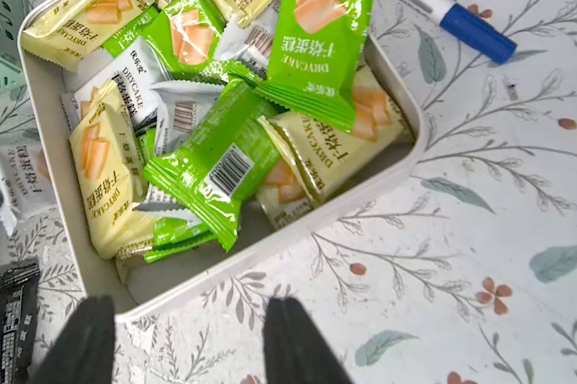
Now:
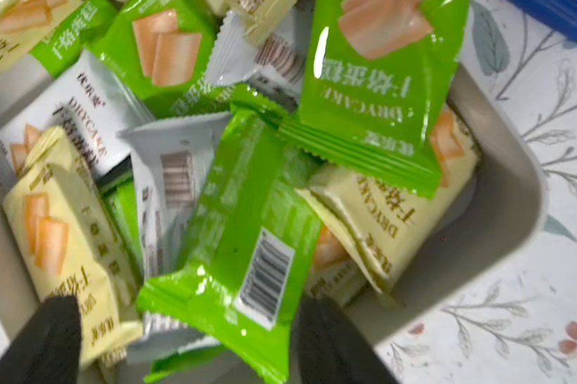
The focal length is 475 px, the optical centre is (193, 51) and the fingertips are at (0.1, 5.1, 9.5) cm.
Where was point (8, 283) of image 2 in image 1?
[65, 191]
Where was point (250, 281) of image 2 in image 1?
[218, 168]
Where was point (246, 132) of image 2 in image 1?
[234, 89]
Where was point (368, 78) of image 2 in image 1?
[309, 46]
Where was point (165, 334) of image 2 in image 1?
[159, 204]
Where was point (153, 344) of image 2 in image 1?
[150, 212]
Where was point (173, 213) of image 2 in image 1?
[178, 133]
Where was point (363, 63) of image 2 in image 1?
[307, 37]
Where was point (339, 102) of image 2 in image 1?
[292, 65]
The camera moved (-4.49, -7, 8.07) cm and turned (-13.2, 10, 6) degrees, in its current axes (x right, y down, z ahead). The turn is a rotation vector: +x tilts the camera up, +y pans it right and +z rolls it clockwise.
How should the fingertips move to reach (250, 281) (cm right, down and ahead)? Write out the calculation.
Same point in image 1: (218, 168)
Lens distortion: small
Without the rotation = (218, 168) rotated by (13.2, -10, -6) degrees = (141, 58)
Disparity in y = 58 - 281 = -223 px
Pixels from centre = 58 - 51 = 7 px
Depth = (focal length × move down - pixels from centre × move ahead) / disparity = (475 × (-7) - 7 × 8.07) / (-223) = (-3325 - 56.49) / (-223) = -3381.49 / (-223) = 15.2 cm
Right of the camera ≈ 1.8 cm
Down from the camera ≈ 6.9 cm
From the fingertips = (right, down, depth) - fingertips = (1.8, 6.9, 15.2) - (0.1, 5.1, 9.5) = (1.7, 1.8, 5.7) cm
Would the fingertips close on that exact spot? no
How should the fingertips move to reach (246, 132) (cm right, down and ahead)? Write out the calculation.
Same point in image 1: (234, 89)
Lens distortion: small
Without the rotation = (234, 89) rotated by (13.2, -10, -6) degrees = (149, -21)
Disparity in y = -21 - 132 = -153 px
Pixels from centre = -21 - 51 = -72 px
Depth = (focal length × move down - pixels from centre × move ahead) / disparity = (475 × (-7) - (-72) × 8.07) / (-153) = (-3325 - (-581.04)) / (-153) = -2743.96 / (-153) = 17.9 cm
Right of the camera ≈ 2.0 cm
Down from the camera ≈ 2.8 cm
From the fingertips = (right, down, depth) - fingertips = (2.0, 2.8, 17.9) - (0.1, 5.1, 9.5) = (1.9, -2.3, 8.4) cm
Would the fingertips close on that exact spot? no
